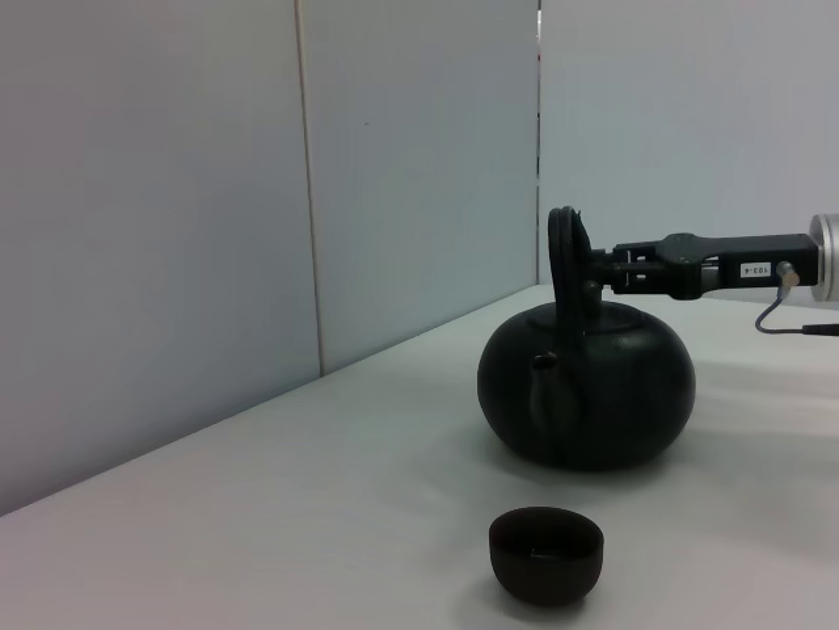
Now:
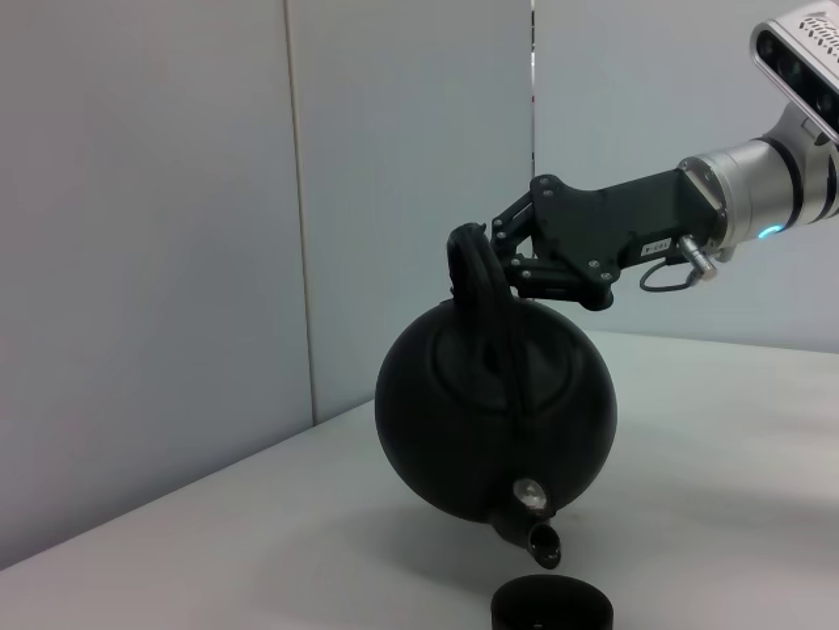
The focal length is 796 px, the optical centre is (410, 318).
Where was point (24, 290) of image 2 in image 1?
[44, 241]
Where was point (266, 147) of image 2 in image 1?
[275, 104]
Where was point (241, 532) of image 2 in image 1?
[254, 473]
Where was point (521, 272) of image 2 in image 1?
moved
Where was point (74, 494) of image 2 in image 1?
[94, 437]
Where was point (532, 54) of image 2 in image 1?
[539, 13]
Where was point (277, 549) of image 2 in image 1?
[288, 489]
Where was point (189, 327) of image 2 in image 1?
[202, 280]
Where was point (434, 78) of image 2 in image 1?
[441, 36]
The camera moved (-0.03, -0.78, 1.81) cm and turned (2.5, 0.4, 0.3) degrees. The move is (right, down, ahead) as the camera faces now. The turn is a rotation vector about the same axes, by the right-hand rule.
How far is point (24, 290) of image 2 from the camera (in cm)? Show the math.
Match in image 1: (44, 241)
Lens distortion: small
Corrected for the turn = (44, 241) rotated by (-2.5, -0.4, -0.3) degrees = (38, 278)
Shift in x = 38 − 24 = 14 px
Pixels from centre = 38 − 410 = -372 px
Depth = (focal length × move right − pixels from centre × move ahead) ÷ shift = (796 × (-0.03) − (-372) × 1.81) ÷ 14 = (-23.88 − (-673.32)) ÷ 14 = 649.44 ÷ 14 = 46.4 cm
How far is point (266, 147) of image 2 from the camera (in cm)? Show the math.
Match in image 1: (275, 104)
Lens distortion: small
Corrected for the turn = (275, 104) rotated by (-2.5, -0.4, -0.3) degrees = (270, 141)
Shift in y = 141 − 147 = -6 px, too small to triangulate
Depth by eye ≈ 59.3 cm
